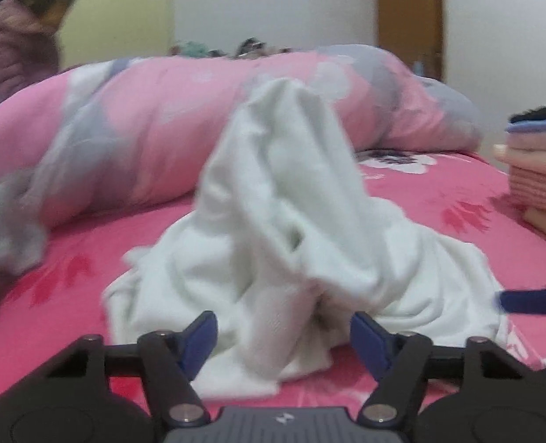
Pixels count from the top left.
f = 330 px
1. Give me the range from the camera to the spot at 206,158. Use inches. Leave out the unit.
21.1
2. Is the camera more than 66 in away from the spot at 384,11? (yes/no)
yes
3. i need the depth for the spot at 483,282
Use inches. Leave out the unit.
10.0
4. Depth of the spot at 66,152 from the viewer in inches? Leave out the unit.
16.2
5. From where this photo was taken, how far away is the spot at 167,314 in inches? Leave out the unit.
9.5
